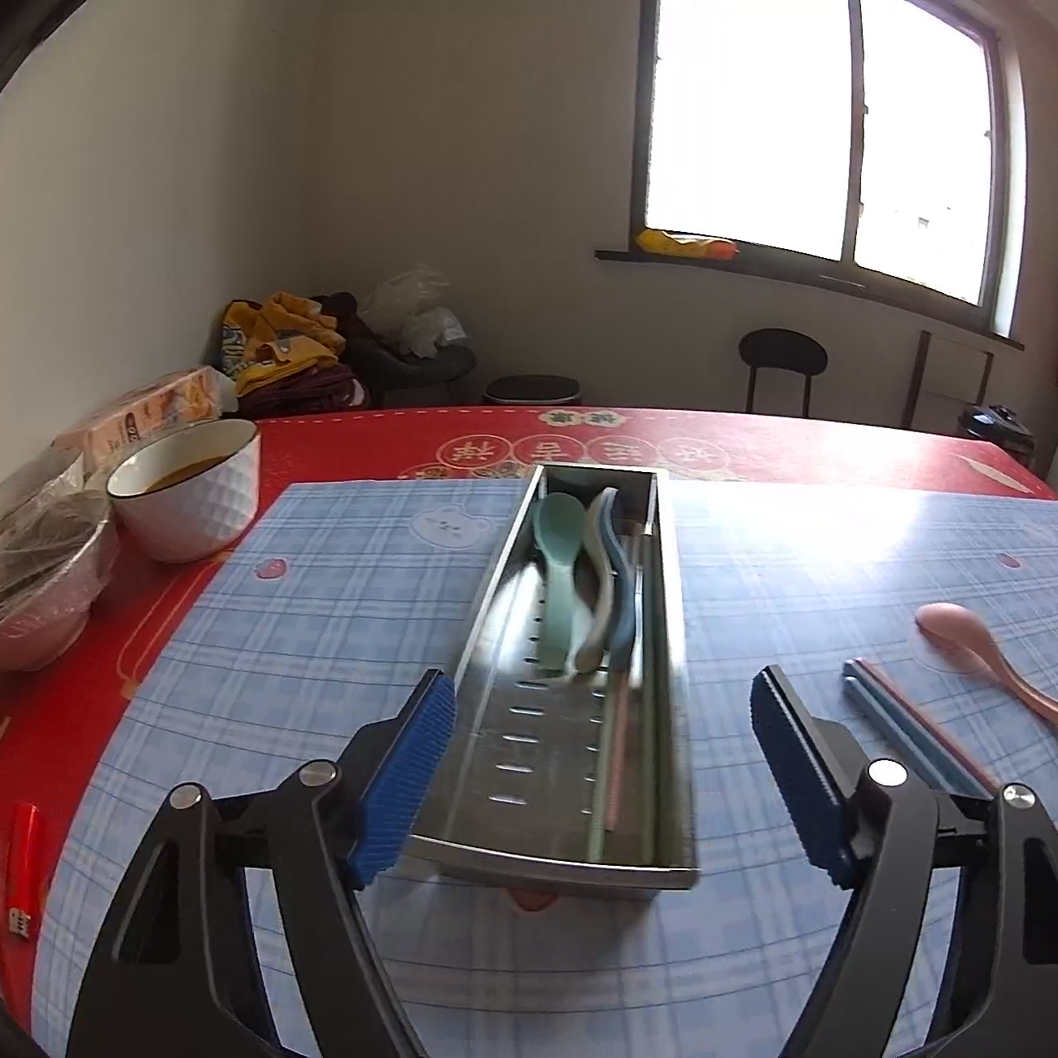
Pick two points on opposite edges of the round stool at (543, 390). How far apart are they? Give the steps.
Physical span ≈ 22.4 cm
Edge pixels: (485, 390), (579, 390)
Apparent span = 579 - 485 = 94 px
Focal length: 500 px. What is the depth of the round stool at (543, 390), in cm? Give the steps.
Distance = focal length · physical span / apparent span = 500 · 22.4 / 94 = 119.1 cm
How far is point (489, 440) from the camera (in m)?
0.50
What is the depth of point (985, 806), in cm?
6.0
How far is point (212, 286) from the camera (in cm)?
64.2
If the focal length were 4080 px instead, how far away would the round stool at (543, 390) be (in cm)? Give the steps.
Distance = focal length · physical span / apparent span = 4080 · 22.4 / 94 = 972.3 cm
